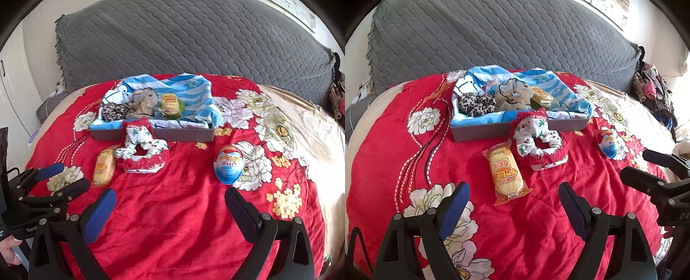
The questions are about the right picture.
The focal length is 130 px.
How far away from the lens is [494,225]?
0.153 meters

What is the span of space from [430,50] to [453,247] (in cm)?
68.9

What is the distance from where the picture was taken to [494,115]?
234 mm

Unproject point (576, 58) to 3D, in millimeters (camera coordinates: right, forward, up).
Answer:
(370, 618, 545)

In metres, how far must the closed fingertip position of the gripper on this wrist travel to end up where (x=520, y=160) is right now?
0.080

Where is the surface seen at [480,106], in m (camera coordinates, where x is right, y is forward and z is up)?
(-0.068, 0.242, 0.079)

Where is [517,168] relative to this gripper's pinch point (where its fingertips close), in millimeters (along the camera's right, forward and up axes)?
(3, 63, 5)

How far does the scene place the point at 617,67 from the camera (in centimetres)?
70.7

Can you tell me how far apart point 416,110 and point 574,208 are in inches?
14.44

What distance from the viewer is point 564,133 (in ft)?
0.949

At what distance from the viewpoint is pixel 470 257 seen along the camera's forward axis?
0.110m

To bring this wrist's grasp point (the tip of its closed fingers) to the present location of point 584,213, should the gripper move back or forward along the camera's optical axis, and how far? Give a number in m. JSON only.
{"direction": "back", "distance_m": 0.063}

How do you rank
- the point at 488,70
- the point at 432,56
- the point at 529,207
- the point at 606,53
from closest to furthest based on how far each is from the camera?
1. the point at 529,207
2. the point at 488,70
3. the point at 432,56
4. the point at 606,53

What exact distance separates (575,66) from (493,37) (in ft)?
1.701

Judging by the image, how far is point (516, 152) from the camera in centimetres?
20.9

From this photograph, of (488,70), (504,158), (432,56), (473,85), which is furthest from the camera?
(432,56)

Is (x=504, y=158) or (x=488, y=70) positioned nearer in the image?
(x=504, y=158)

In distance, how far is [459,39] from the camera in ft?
1.325

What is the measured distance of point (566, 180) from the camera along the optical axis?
20.2 cm

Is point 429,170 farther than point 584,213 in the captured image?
Yes

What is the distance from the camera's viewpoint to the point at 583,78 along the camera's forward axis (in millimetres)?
728

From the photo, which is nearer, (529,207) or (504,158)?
(529,207)

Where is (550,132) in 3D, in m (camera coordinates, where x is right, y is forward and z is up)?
(0.063, 0.234, 0.027)

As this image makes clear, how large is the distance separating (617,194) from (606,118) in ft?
0.835

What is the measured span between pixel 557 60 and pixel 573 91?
0.335 m

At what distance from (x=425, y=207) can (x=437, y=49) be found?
62.1 cm

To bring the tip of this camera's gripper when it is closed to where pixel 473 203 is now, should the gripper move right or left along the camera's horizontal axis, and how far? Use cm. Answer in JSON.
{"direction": "left", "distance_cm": 6.0}
